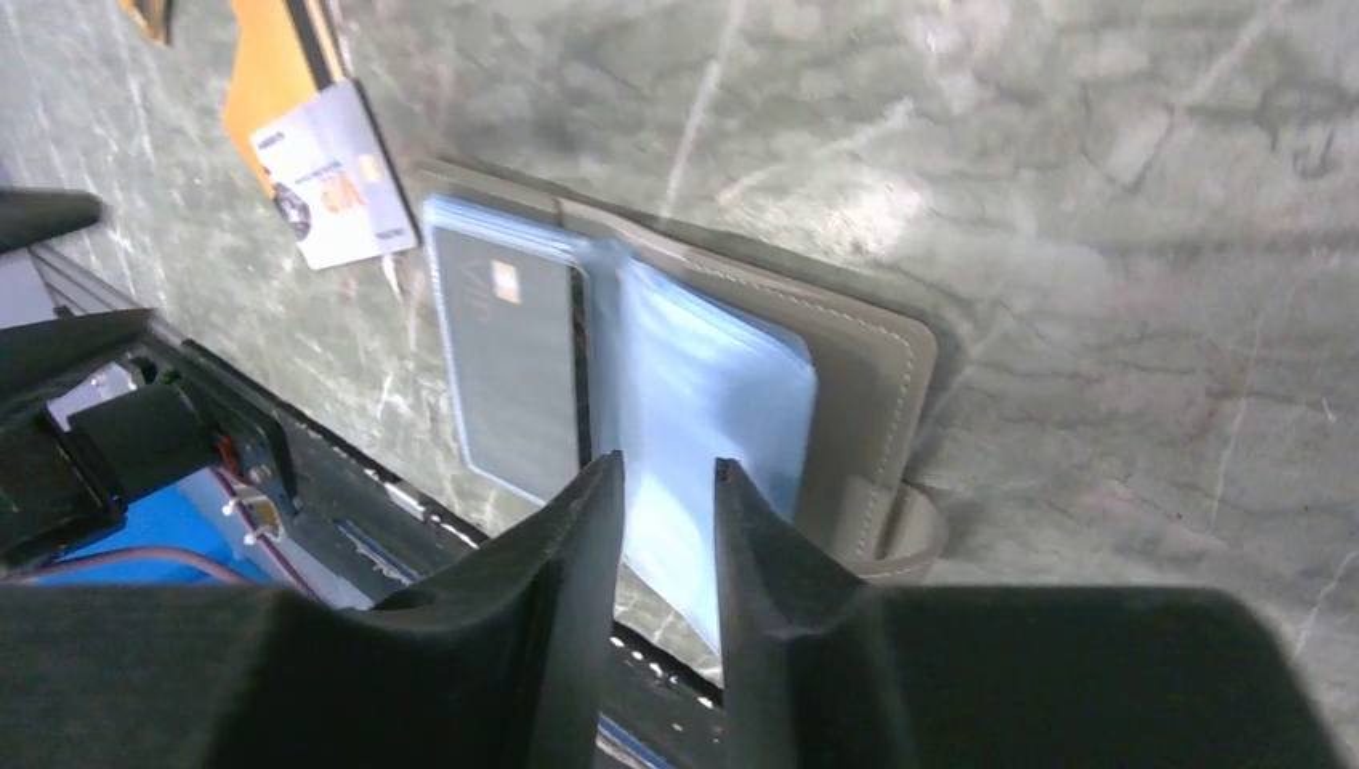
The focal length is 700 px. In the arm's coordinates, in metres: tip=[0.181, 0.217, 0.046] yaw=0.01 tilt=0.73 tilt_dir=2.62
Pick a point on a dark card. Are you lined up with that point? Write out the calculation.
Dark card: pixel (505, 361)
Where the gripper would land if it went straight down: (725, 423)
Gap right in the picture: about -0.073 m
Gap up in the picture: about -0.005 m, after correcting for the viewing angle (in raw pixels, the point is above the landing spot)
Picture right, in the arm's axes = (cos(yaw), sin(yaw)) = (cos(0.01), sin(0.01)) = (1.000, 0.010)
Picture up, in the arm's axes = (-sin(yaw), cos(yaw)) = (-0.010, 1.000)
Move = gap right * picture right + gap up * picture up = -0.073 * (1.000, 0.010) + (-0.005) * (-0.010, 1.000) = (-0.073, -0.006) m
Goal = tip + move = (0.181, 0.217) + (-0.073, -0.006) = (0.108, 0.211) m
Distance to move = sqrt((-0.073)^2 + (-0.006)^2) = 0.073 m
Lined up (within 0.02 m)? 0.073 >= 0.02, so no
